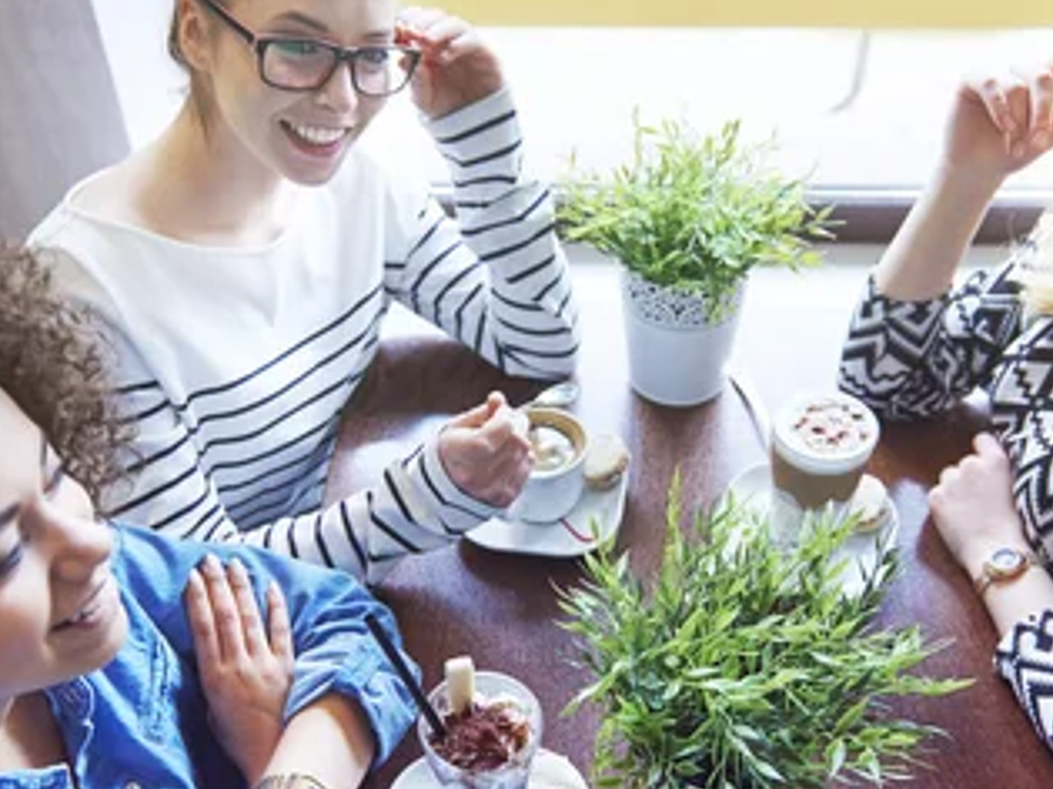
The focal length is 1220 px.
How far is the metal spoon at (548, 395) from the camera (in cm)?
135.6
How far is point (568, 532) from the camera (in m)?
1.191
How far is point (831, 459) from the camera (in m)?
1.158
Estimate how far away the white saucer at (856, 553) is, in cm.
119.2
